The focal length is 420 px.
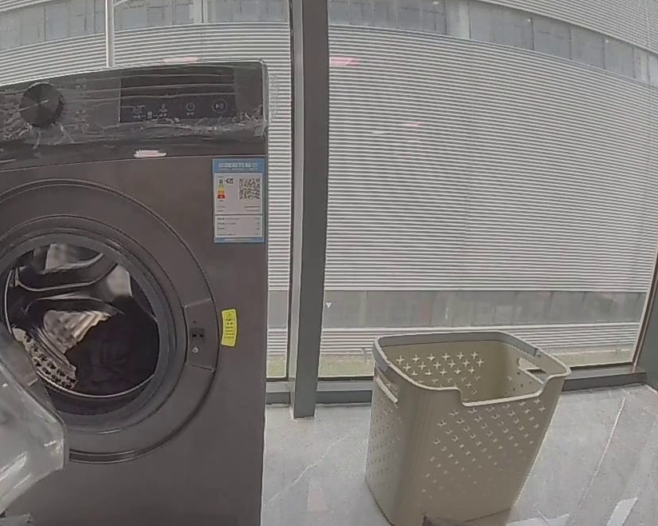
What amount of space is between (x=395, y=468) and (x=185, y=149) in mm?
689

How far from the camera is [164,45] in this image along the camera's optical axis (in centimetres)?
102.1

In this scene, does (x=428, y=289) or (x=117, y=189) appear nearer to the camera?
(x=117, y=189)

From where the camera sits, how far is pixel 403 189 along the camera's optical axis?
119.8 cm

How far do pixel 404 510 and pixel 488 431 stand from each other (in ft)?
0.76

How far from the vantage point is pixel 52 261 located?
1.672ft

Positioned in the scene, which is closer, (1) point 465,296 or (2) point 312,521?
(2) point 312,521

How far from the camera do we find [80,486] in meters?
0.56

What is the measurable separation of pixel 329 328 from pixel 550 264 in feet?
2.54

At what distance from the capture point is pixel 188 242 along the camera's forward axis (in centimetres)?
52.1

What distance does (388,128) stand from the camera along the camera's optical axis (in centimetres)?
115.2

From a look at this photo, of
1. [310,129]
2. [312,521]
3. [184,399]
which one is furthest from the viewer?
[310,129]

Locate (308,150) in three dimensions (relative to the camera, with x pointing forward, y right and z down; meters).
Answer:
(1.035, -0.045, -0.279)

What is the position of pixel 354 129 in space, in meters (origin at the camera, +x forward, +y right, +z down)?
(1.131, 0.076, -0.358)

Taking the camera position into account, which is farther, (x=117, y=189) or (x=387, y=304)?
(x=387, y=304)

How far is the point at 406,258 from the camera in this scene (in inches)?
48.97

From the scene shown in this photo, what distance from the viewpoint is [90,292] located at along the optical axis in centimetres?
54.5

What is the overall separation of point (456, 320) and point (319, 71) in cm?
83.7

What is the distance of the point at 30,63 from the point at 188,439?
3.696 feet

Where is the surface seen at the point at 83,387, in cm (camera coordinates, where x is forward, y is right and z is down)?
(56.2, -38.4, 19.6)

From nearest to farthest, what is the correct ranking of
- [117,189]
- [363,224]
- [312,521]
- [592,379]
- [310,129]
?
[117,189] < [312,521] < [310,129] < [363,224] < [592,379]

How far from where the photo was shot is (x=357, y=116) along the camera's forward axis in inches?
44.33

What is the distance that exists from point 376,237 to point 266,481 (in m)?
0.72
